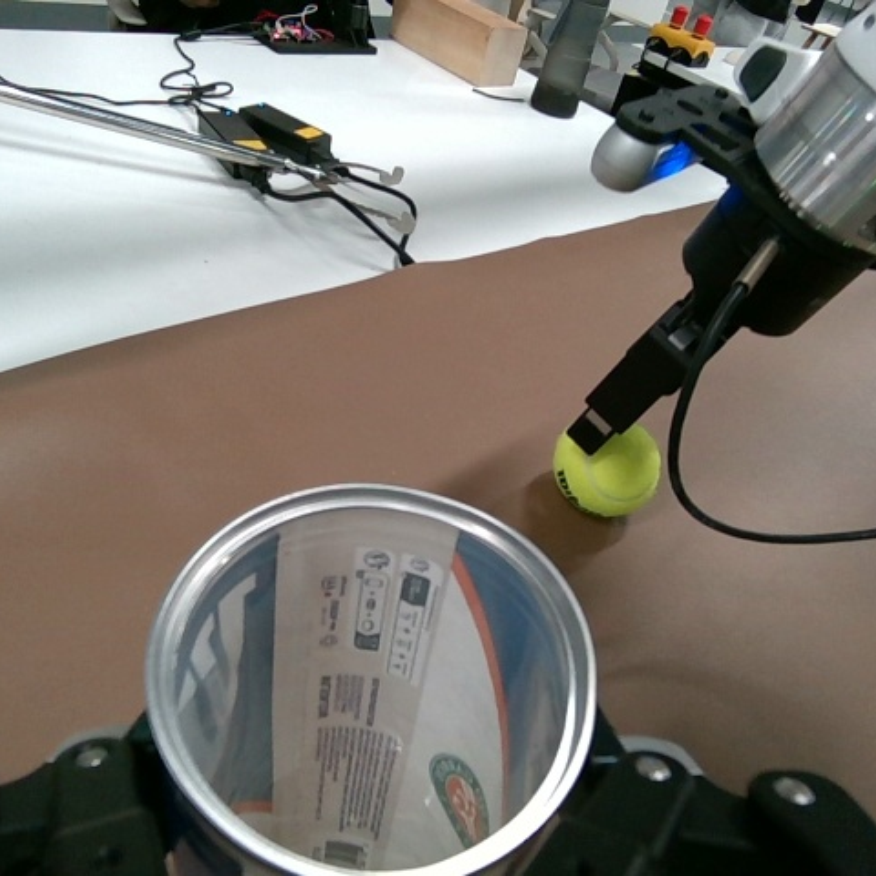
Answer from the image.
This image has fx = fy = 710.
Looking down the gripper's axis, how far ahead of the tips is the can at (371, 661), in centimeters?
about 0.8cm
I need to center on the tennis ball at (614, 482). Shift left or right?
right
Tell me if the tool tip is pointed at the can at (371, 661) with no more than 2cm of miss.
yes
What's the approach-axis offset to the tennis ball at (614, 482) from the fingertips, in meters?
about 0.277m
